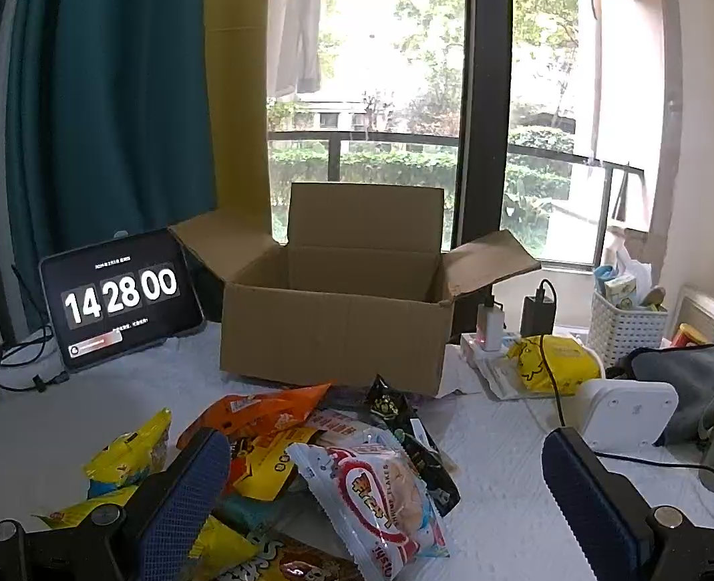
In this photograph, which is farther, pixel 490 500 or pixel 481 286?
pixel 481 286

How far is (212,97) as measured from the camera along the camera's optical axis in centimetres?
55.3

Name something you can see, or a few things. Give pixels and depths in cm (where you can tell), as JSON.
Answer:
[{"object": "box", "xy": [338, 331], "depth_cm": 46.1}, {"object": "basket", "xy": [632, 331], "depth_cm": 47.5}, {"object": "clear red-and-white bag", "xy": [385, 498]}]

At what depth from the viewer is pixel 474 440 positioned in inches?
16.20

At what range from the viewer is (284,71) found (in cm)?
125.3

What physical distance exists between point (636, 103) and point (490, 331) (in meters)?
2.071

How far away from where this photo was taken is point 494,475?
0.357 metres

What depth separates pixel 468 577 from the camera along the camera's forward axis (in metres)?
0.249

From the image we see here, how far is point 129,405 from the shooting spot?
17.46 inches

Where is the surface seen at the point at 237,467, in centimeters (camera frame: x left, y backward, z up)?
(9.7, -29.8, -13.8)

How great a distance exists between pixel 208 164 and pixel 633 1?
2414 mm

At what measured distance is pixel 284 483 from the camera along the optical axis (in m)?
0.284

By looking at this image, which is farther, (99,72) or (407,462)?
(99,72)

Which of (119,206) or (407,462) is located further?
(119,206)

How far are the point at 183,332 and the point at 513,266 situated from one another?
498mm

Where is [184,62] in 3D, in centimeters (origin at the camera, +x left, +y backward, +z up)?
(25.4, -49.3, 33.0)

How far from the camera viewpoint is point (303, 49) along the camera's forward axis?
1.188m

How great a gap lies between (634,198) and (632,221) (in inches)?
5.32
